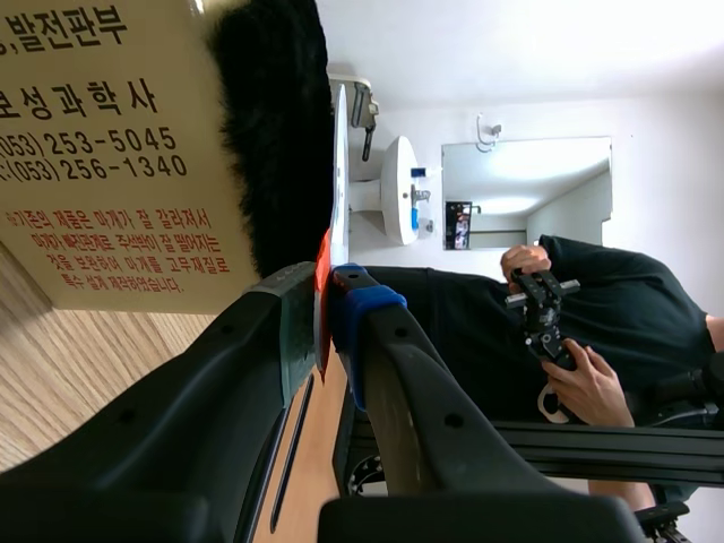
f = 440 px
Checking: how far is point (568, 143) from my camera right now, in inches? ~84.6in
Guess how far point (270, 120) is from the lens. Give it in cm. ~11.5cm
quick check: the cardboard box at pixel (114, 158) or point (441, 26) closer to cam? the cardboard box at pixel (114, 158)
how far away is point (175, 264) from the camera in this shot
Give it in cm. ~14.7cm
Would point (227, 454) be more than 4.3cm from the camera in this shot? yes
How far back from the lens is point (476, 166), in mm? ~2417mm
